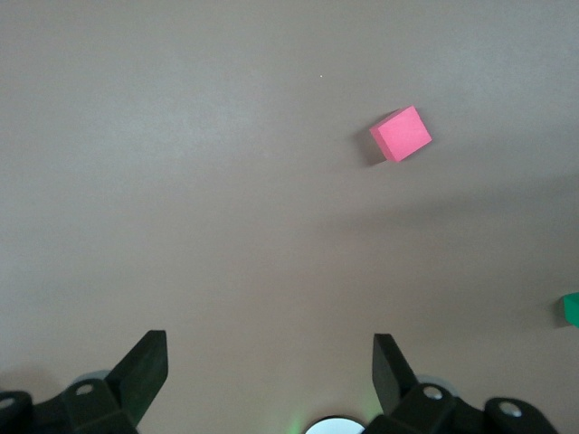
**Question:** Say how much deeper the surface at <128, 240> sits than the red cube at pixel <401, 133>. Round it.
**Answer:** 11 centimeters

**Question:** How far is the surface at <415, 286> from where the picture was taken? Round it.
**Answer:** 63 centimeters

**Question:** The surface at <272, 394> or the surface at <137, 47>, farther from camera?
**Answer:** the surface at <272, 394>

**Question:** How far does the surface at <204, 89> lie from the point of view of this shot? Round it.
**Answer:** 56 centimeters

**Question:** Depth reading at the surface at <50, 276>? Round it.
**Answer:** 64 centimeters

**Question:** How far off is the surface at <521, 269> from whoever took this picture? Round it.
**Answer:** 61 centimeters

